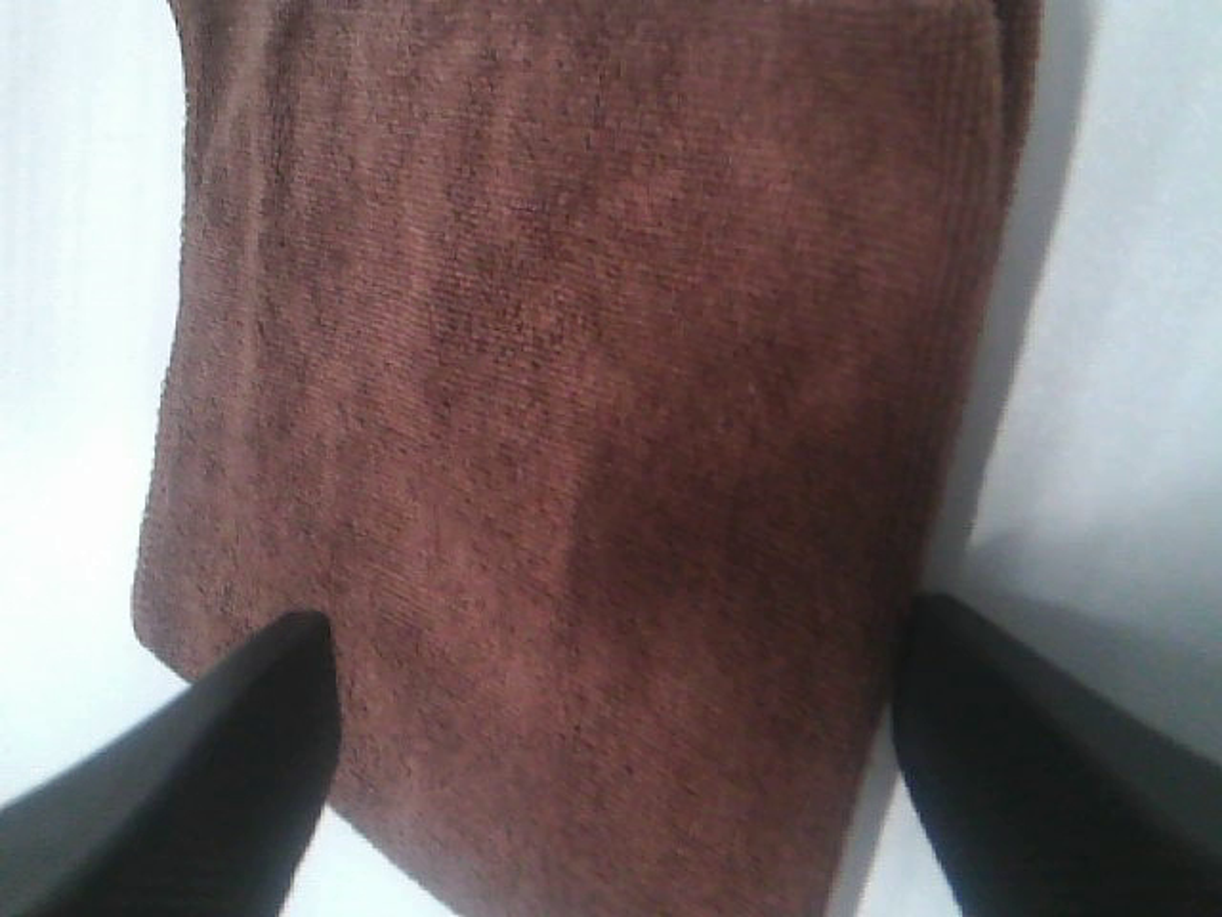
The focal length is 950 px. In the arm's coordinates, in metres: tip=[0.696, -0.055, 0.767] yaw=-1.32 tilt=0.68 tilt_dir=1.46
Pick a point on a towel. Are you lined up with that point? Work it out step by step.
Towel: pixel (575, 423)
Going straight down, the gripper lands at: (668, 643)
Error right in the picture ≈ -0.016 m
Error up in the picture ≈ 0.029 m
Picture right, in the arm's axes = (cos(yaw), sin(yaw)) = (cos(-1.32), sin(-1.32)) = (0.248, -0.969)
Picture up, in the arm's axes = (-sin(yaw), cos(yaw)) = (0.969, 0.248)
Move = error right · picture right + error up · picture up = -0.016 · (0.248, -0.969) + 0.029 · (0.969, 0.248) = (0.024, 0.023) m
Goal = tip + move = (0.696, -0.055) + (0.024, 0.023) = (0.720, -0.032) m
Length of the move = √(0.024² + 0.023²) = 0.033 m
Lined up (within 0.02 m)? 0.033 ≥ 0.02, so no
